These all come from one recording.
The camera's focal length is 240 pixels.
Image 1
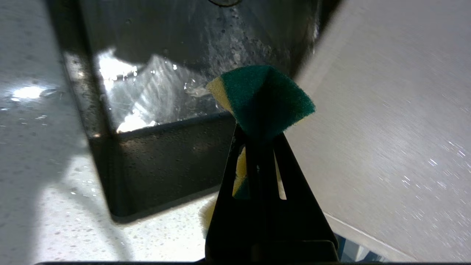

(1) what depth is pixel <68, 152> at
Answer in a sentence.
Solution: Looking through the camera, pixel <68, 152> is about 197 millimeters away.
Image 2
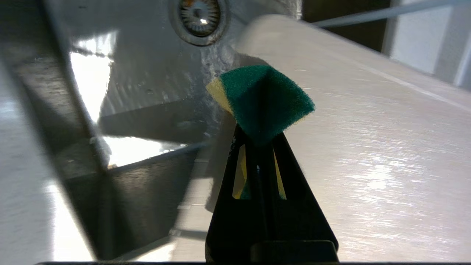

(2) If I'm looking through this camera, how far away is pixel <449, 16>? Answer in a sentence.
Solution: The camera's distance to pixel <449, 16> comes out to 452 millimeters.
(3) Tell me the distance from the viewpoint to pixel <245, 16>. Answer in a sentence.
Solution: Pixel <245, 16> appears at a camera distance of 495 millimeters.
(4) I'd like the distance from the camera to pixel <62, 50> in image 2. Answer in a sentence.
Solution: The depth of pixel <62, 50> in image 2 is 377 millimeters.
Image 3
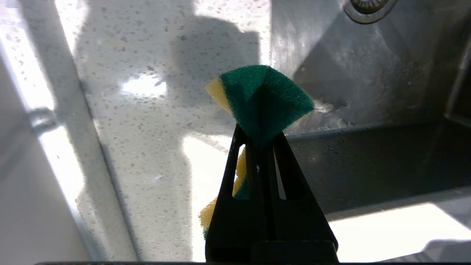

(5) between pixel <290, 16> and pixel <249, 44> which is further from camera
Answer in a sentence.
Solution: Between pixel <290, 16> and pixel <249, 44>, the one lying at greater depth is pixel <290, 16>.
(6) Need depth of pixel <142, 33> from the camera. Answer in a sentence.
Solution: Pixel <142, 33> lies at roughly 179 millimeters from the camera.
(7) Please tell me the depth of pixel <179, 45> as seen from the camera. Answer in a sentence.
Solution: The depth of pixel <179, 45> is 187 millimeters.
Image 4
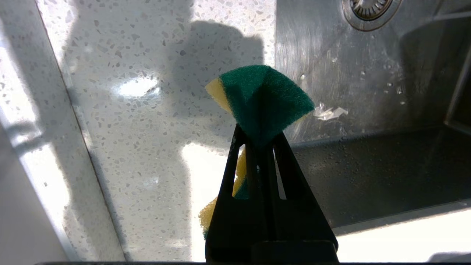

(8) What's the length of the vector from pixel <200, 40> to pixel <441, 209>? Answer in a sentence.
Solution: Measured in 3D, the distance from pixel <200, 40> to pixel <441, 209> is 392 millimeters.
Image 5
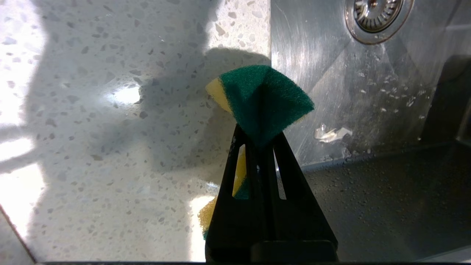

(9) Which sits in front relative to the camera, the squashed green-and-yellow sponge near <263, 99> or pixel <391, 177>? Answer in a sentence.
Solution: Comparing how far the squashed green-and-yellow sponge near <263, 99> and pixel <391, 177> are from the camera, the nearer is the squashed green-and-yellow sponge near <263, 99>.
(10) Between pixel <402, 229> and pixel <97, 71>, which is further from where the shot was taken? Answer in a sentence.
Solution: Of pixel <97, 71> and pixel <402, 229>, the more remote from the camera is pixel <402, 229>.
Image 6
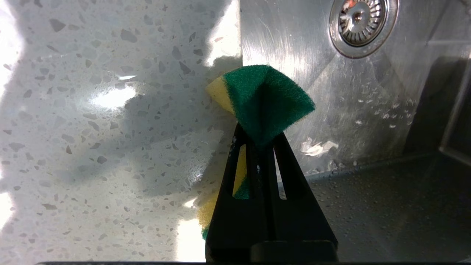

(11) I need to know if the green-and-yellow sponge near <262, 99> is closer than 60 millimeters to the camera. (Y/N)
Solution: N
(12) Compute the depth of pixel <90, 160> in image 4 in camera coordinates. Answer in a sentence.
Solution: The estimated depth of pixel <90, 160> in image 4 from the camera is 188 millimeters.
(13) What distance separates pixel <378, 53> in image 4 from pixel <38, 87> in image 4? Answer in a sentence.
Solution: The direct distance between pixel <378, 53> in image 4 and pixel <38, 87> in image 4 works out to 511 millimeters.
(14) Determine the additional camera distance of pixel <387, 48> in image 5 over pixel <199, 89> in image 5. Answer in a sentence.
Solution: The depth of pixel <387, 48> in image 5 exceeds that of pixel <199, 89> in image 5 by 264 millimeters.
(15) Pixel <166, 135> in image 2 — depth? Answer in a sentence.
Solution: Measured from the camera, pixel <166, 135> in image 2 is 495 millimeters away.
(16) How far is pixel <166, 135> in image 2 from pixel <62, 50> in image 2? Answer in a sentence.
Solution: Pixel <166, 135> in image 2 and pixel <62, 50> in image 2 are 223 millimeters apart.
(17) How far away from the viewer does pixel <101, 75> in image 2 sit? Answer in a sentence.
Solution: As far as I can tell, pixel <101, 75> in image 2 is 414 millimeters from the camera.
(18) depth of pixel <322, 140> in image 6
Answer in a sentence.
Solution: The estimated depth of pixel <322, 140> in image 6 from the camera is 422 millimeters.
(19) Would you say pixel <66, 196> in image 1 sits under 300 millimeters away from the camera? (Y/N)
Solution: Y
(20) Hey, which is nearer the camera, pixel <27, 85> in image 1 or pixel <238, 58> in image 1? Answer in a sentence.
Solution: The nearer to the camera, of pixel <27, 85> in image 1 and pixel <238, 58> in image 1, is pixel <27, 85> in image 1.
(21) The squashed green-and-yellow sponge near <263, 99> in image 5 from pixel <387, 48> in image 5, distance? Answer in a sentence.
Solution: distance from the squashed green-and-yellow sponge near <263, 99> in image 5 to pixel <387, 48> in image 5 is roughly 392 millimeters
